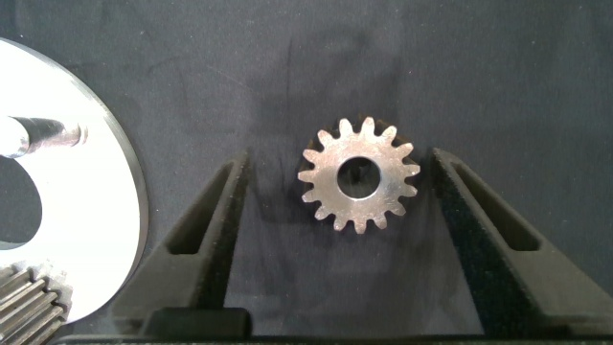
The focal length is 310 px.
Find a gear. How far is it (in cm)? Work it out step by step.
Position in the image: (360, 145)
Edge pixels: (352, 220), (365, 119)
Apparent size = sqrt((365 - 352)**2 + (220 - 119)**2) = 102 px
True size ~ 3.8 cm
Depth = focal length * true size / apparent size = 310 * 3.8 / 102 = 11.5 cm
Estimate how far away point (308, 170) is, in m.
0.117
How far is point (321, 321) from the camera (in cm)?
15.3
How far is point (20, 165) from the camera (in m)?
0.139
